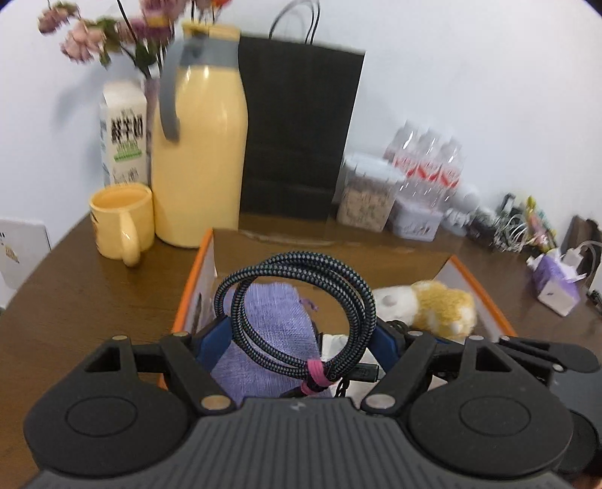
### Estimate the true distance between the spot at (490, 82) and the white-and-tan plush toy at (433, 304). Use inches. Leave out the unit.
24.6

### Is the spot at (490, 82) more than 42 inches from where the picture was taken?
No

### How far does the camera sit from the yellow mug at (120, 222), in inches? Leave out the unit.
11.5

### Give me the direct distance from the tall yellow thermos jug at (199, 150) to the yellow mug at (120, 222). Use inches. Leave out the unit.
5.3

### Give me the direct distance from the brown wooden table at (75, 293) to the black paper bag at (297, 128). Use inches. Leave out the unit.
16.7

